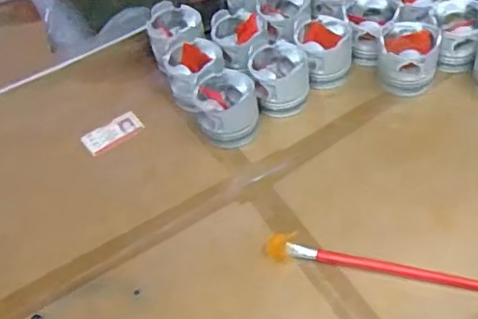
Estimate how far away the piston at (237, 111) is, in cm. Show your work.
Endpoints: (226, 68), (226, 148)
True size ≈ 12.2 cm
Size in pixels = 148 - 68 = 80 px
Focal length ≈ 570 px
Distance = focal length * true size / size in pixels = 570 * 12.2 / 80 = 86.9 cm
